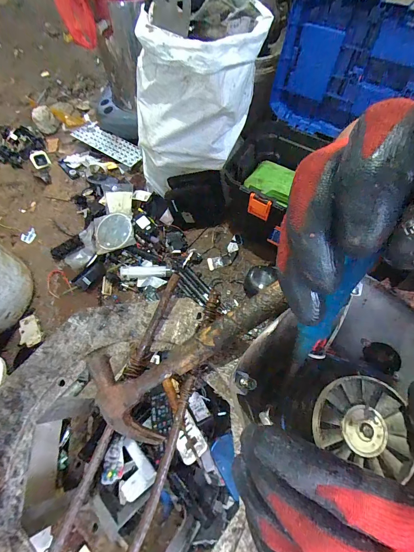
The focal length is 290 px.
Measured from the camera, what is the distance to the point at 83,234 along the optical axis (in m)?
0.884

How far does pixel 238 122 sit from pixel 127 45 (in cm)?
50.4

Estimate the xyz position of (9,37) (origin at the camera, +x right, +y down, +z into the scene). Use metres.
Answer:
(-0.898, -1.088, 1.308)

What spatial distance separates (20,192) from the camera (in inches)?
38.59

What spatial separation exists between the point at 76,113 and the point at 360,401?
4.468 ft

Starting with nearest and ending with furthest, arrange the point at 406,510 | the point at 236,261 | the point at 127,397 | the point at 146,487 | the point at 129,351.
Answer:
1. the point at 406,510
2. the point at 127,397
3. the point at 129,351
4. the point at 146,487
5. the point at 236,261

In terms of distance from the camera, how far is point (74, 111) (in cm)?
115.6

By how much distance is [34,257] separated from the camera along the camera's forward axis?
85.6 centimetres

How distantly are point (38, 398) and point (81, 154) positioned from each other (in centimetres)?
91.5

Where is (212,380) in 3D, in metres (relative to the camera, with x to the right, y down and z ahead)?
(0.008, 0.135, 0.373)

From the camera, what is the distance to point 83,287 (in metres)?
0.830

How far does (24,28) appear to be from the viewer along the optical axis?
1.298 m

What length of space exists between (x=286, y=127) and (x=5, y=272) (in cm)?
80.5

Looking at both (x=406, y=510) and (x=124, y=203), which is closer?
(x=406, y=510)

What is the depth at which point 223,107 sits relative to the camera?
57.4 cm

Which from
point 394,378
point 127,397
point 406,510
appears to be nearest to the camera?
point 406,510

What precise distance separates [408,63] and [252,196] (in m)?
0.410

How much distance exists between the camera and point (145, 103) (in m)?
0.662

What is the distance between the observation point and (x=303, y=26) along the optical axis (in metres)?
0.629

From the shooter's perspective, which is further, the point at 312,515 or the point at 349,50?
the point at 349,50

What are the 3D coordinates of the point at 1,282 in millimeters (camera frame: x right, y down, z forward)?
(-488, 14, 689)

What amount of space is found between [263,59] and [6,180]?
910mm

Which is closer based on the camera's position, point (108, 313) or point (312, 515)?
point (312, 515)
